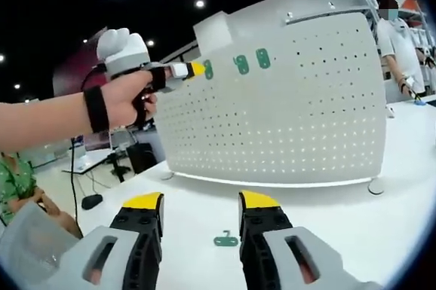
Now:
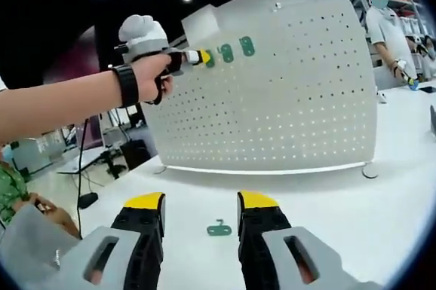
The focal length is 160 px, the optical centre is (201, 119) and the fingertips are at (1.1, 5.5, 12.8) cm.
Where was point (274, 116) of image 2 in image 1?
[286, 129]
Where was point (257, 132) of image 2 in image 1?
[268, 145]
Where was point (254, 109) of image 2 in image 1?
[263, 121]
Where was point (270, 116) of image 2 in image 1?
[282, 129]
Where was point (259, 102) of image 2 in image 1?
[269, 114]
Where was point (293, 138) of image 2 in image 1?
[303, 152]
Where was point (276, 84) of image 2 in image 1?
[288, 98]
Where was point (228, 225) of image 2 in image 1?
[235, 237]
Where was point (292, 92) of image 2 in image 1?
[303, 106]
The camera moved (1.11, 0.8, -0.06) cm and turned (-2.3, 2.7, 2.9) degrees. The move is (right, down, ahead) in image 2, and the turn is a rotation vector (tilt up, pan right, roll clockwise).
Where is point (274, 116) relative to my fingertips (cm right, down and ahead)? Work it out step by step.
In image 1: (286, 129)
Lens distortion: too large to triangulate
Estimated depth ≈ 32.4 cm
Right of the camera ≈ 16.2 cm
Down from the camera ≈ -0.7 cm
Offset = (right, down, depth) − fingertips = (16.2, -0.7, 32.4) − (1.1, 5.5, 12.8) = (15.1, -6.2, 19.6) cm
Between the fingers? no
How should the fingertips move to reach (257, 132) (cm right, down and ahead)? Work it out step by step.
In image 1: (268, 145)
Lens distortion: small
With the camera's turn undone = (268, 145) rotated by (2.3, -2.7, -2.9) degrees = (260, 135)
Shift in x = 260 − 257 = 3 px, too small to triangulate
Estimated depth ≈ 35.9 cm
Right of the camera ≈ 13.3 cm
Down from the camera ≈ 3.2 cm
Offset = (right, down, depth) − fingertips = (13.3, 3.2, 35.9) − (1.1, 5.5, 12.8) = (12.2, -2.3, 23.1) cm
Between the fingers? no
